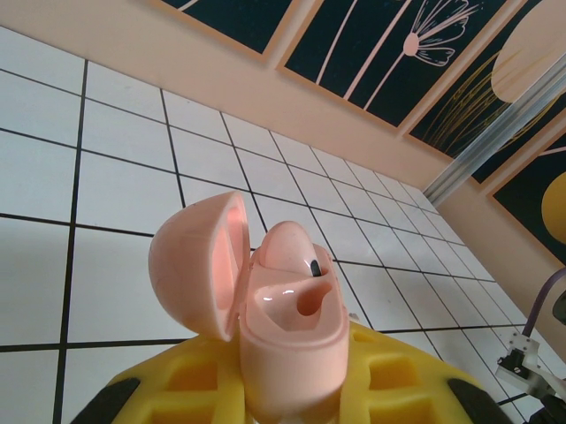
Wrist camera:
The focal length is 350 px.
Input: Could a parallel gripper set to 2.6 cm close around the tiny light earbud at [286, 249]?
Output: Yes.
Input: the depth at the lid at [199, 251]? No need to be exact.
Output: 6 cm.
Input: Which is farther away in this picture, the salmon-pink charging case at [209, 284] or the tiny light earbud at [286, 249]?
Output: The tiny light earbud.
